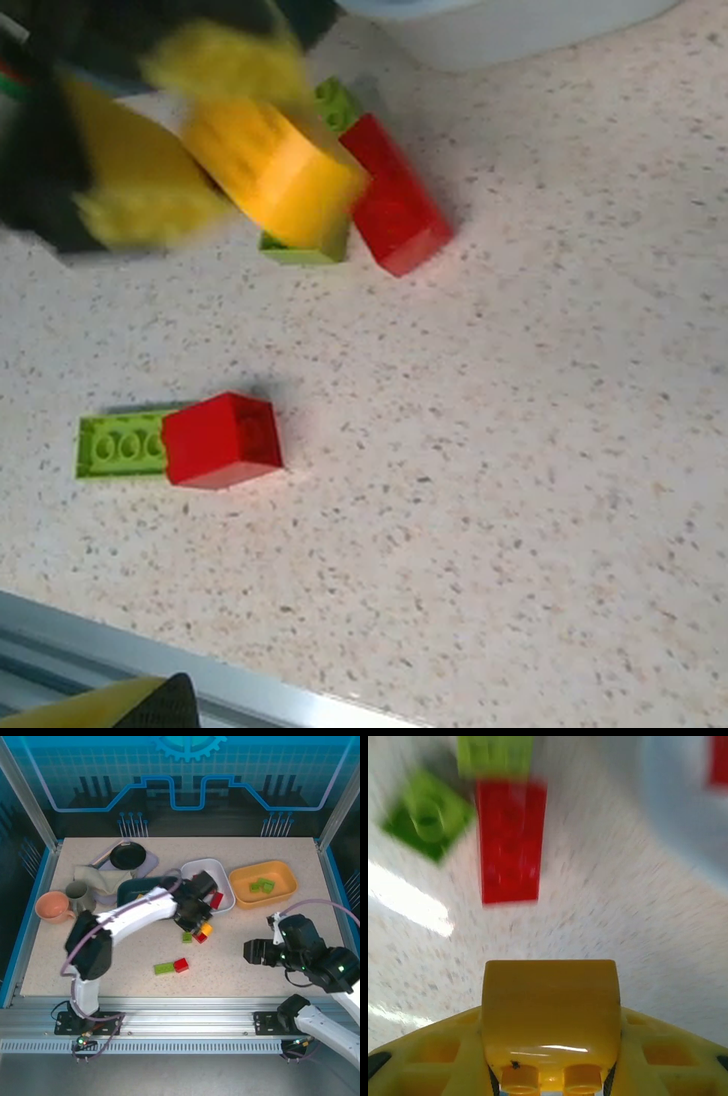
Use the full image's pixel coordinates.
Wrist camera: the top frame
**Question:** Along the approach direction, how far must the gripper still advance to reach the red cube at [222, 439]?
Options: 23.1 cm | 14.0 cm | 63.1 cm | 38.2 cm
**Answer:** 23.1 cm

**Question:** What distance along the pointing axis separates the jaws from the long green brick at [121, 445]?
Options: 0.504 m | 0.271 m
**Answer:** 0.271 m

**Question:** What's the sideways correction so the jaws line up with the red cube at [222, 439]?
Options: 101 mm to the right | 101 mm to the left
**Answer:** 101 mm to the left

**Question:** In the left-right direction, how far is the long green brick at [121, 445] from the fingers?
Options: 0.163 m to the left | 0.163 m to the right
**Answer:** 0.163 m to the left

